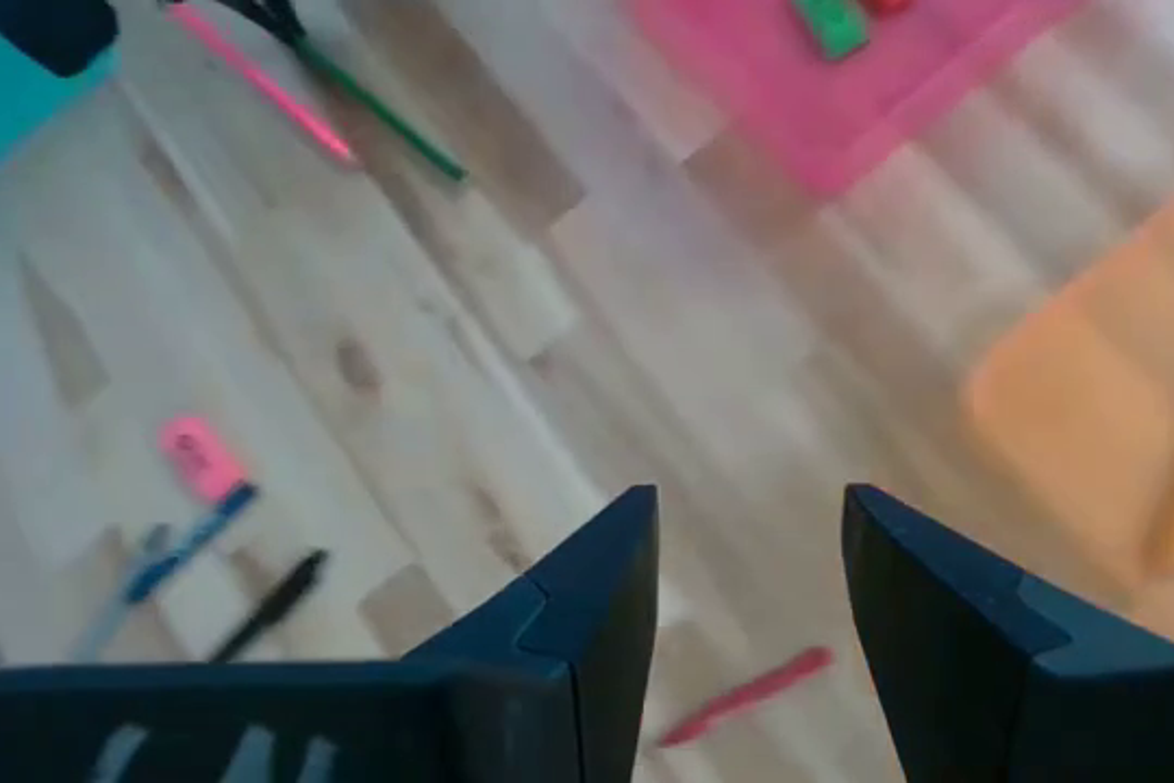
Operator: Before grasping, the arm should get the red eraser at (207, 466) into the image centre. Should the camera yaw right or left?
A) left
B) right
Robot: A) left
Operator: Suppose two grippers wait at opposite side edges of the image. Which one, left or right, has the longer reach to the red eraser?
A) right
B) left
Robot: A) right
